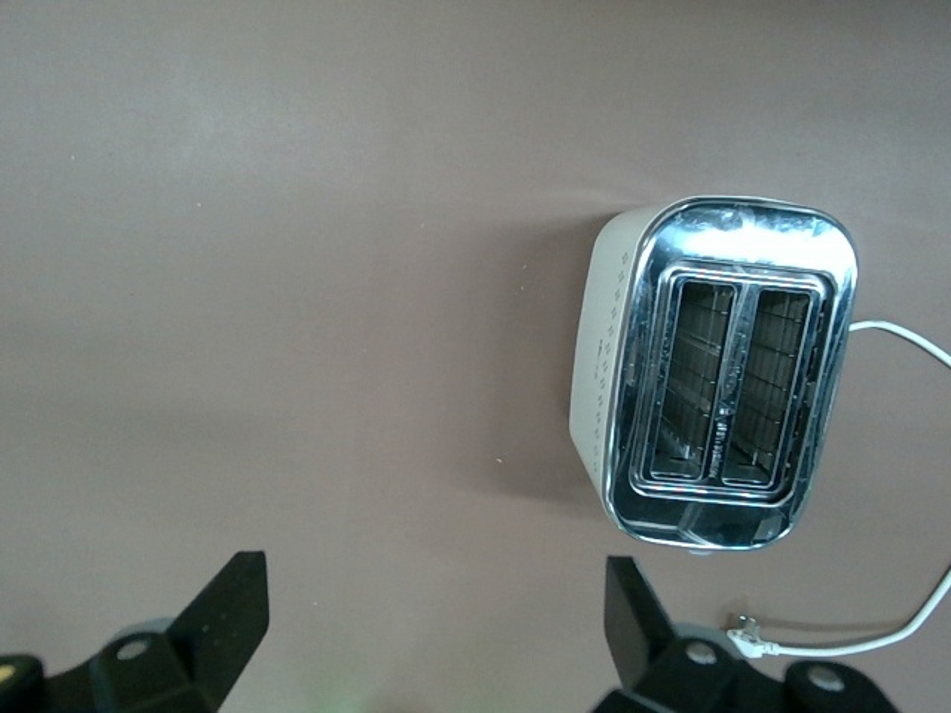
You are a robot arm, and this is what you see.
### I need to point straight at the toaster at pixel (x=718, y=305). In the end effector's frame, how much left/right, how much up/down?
You'd move 18.2 cm to the right and 6.9 cm up.

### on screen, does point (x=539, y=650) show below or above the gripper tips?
Point (x=539, y=650) appears below the gripper tips in the image.

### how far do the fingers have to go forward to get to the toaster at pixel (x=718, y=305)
Looks like 24.8 cm.

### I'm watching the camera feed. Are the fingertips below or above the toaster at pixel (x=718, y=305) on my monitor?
In the image, the fingertips are below the toaster at pixel (x=718, y=305).

